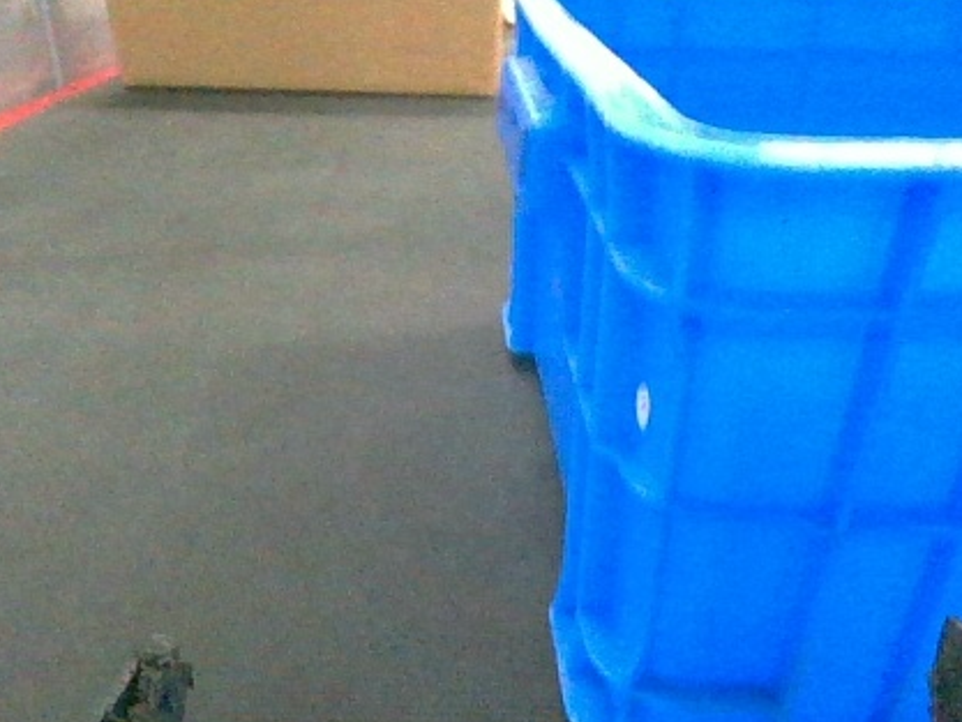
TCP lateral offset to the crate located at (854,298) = Right 0.061m.
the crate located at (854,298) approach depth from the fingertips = 0.088m.
